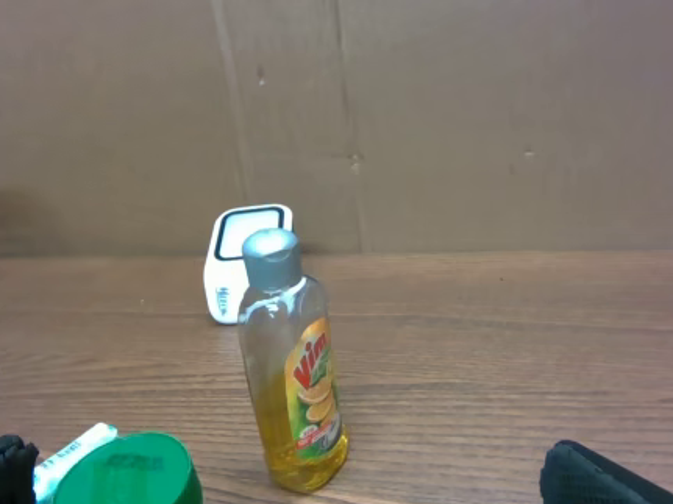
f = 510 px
Query: How far into the scene is the lid @ <127, 500>, counting from the camera?
Result: About 22.7 cm
Query: tell me up or down in the wrist image to point at the lid @ <127, 500>
Result: Down
